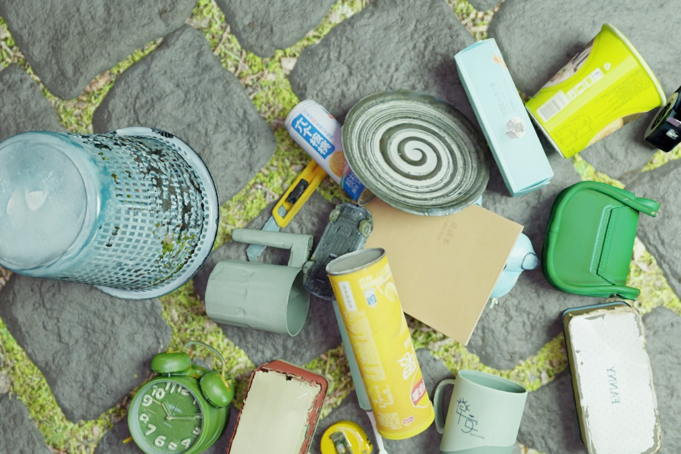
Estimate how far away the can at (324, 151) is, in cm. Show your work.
Opposite edges: (290, 111), (373, 197)
True size across the line of sight ~ 14.2 cm
Size in the image = sqrt((373 - 290)**2 + (197 - 111)**2) = 120 px
Focal length ~ 620 px
Depth = focal length * true size / size in the image = 620 * 14.2 / 120 = 73.4 cm
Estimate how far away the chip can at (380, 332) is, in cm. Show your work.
Opposite edges: (352, 251), (411, 437)
True size across the line of sight ~ 22.2 cm
Size in the image = sqrt((411 - 352)**2 + (437 - 251)**2) = 195 px
Depth = focal length * true size / size in the image = 620 * 22.2 / 195 = 70.6 cm
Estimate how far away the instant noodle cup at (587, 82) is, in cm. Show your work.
Opposite edges: (543, 133), (642, 57)
True size across the line of sight ~ 14.0 cm
Size in the image = sqrt((642 - 543)**2 + (133 - 57)**2) = 125 px
Depth = focal length * true size / size in the image = 620 * 14.0 / 125 = 69.4 cm
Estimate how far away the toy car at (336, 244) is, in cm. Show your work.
Opposite edges: (360, 206), (314, 295)
True size across the line of sight ~ 12.0 cm
Size in the image = sqrt((360 - 314)**2 + (295 - 206)**2) = 100 px
Depth = focal length * true size / size in the image = 620 * 12.0 / 100 = 74.4 cm
